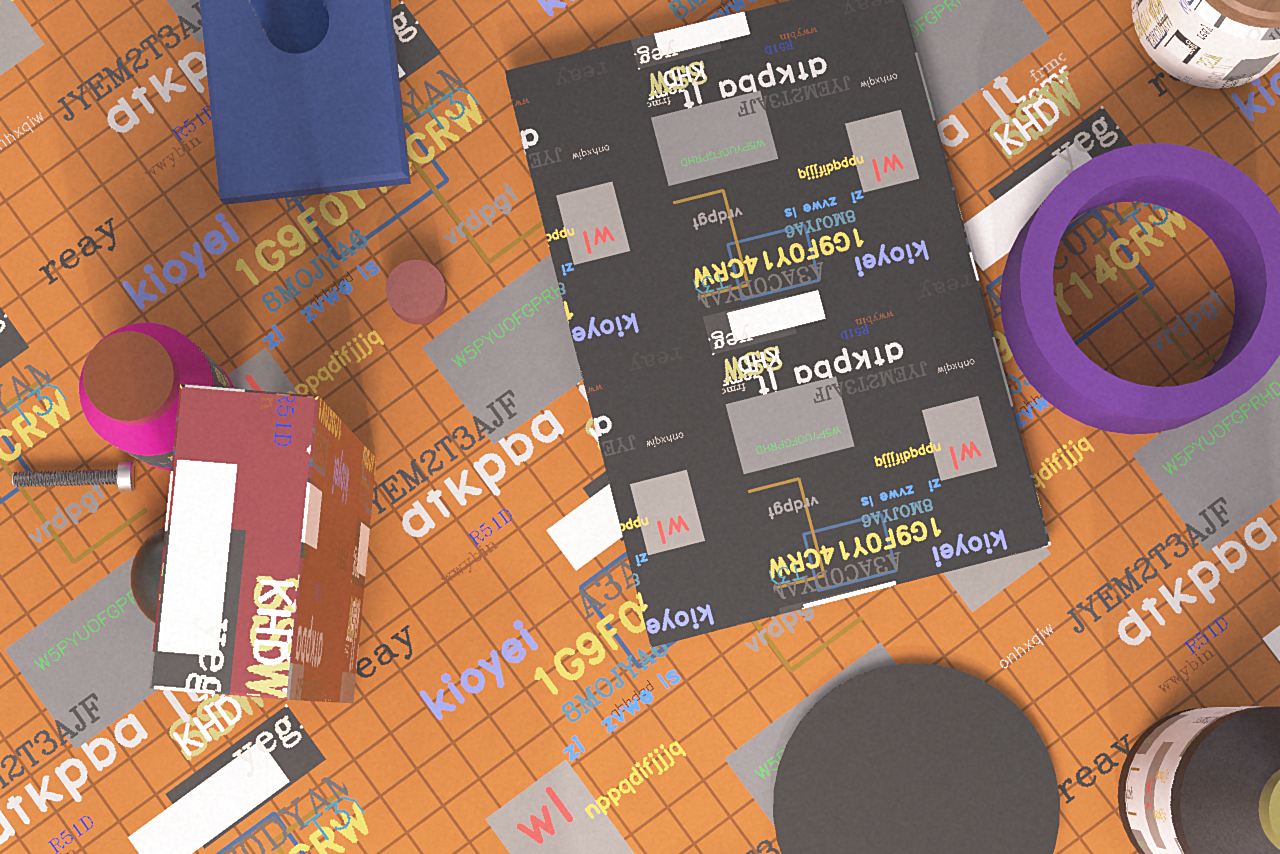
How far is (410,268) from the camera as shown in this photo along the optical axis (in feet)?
3.143

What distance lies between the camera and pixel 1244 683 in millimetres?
959

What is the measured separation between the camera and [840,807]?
0.948 metres

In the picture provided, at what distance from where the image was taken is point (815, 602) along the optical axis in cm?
94.9

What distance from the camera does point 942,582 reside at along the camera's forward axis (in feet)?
3.156

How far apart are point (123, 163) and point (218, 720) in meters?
0.210

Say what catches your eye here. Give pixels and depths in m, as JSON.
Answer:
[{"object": "bolt", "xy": [81, 477], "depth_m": 0.955}, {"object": "box", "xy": [263, 548], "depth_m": 0.770}]

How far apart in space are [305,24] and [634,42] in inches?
4.84

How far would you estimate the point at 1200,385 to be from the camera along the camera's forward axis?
922mm

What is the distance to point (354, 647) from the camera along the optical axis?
3.089 feet

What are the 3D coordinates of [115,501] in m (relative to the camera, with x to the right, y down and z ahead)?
(-0.193, 0.027, 0.962)

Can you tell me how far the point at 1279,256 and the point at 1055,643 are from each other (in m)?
0.162

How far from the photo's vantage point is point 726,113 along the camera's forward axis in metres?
0.969

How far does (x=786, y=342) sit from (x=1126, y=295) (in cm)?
13.0

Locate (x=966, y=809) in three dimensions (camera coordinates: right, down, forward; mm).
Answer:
(118, 139, 949)
